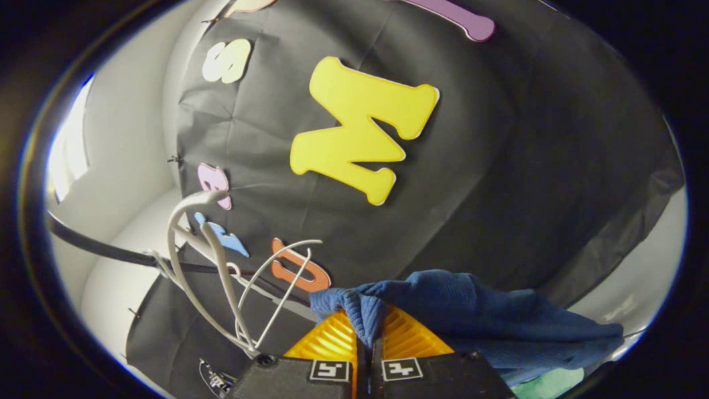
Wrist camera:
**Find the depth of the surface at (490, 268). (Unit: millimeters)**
516 mm.

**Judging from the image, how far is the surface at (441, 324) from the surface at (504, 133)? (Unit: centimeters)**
45.7 cm.

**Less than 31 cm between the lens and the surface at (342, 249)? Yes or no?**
No.

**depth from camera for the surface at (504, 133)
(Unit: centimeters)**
37.1 cm.

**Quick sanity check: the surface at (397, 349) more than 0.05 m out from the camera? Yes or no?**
Yes.

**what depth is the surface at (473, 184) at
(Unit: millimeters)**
445 mm.

